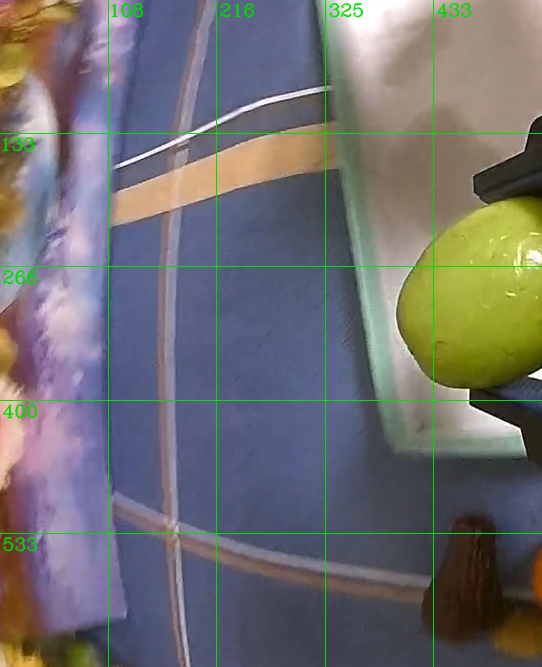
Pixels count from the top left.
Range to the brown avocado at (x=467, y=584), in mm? 159 millimeters.
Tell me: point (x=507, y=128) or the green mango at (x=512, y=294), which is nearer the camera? The green mango at (x=512, y=294).
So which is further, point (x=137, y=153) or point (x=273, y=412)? Point (x=137, y=153).
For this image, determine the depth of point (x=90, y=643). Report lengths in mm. 343 millimeters.
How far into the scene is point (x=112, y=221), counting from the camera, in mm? 331 millimeters.
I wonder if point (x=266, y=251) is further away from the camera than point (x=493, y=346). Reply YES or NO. YES.
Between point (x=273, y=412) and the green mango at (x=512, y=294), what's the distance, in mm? 165 millimeters.
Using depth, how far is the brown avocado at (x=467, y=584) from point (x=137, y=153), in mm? 314 millimeters.
